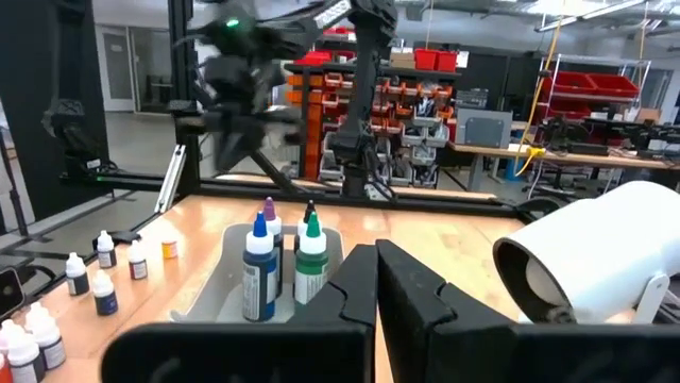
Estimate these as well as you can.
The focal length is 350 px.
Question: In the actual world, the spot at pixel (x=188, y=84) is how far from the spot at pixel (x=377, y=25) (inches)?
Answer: 15.2 in

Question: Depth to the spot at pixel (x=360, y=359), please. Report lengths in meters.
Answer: 0.037 m

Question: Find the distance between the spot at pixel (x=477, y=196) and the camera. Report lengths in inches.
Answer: 34.1 in

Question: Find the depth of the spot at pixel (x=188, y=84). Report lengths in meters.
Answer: 0.675 m

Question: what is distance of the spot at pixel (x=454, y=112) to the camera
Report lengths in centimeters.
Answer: 230.9 cm

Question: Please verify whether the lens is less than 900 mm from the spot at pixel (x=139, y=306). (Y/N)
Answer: Y

